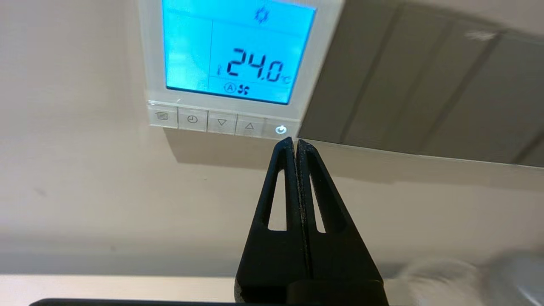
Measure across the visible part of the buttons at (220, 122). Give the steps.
True size ≈ 1.6 cm
Edge pixels: (207, 121), (235, 124)
Apparent size = √((235 − 207)² + (124 − 121)²) = 28 px
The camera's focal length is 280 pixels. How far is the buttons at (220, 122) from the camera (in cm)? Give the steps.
Depth = focal length × true size ÷ apparent size = 280 × 1.6 ÷ 28 = 16.0 cm
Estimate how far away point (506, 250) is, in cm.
33.5
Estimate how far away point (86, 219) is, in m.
0.235
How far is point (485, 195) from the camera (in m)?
0.255
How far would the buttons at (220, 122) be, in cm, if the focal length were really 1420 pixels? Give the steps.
Depth = focal length × true size ÷ apparent size = 1420 × 1.6 ÷ 28 = 81.1 cm
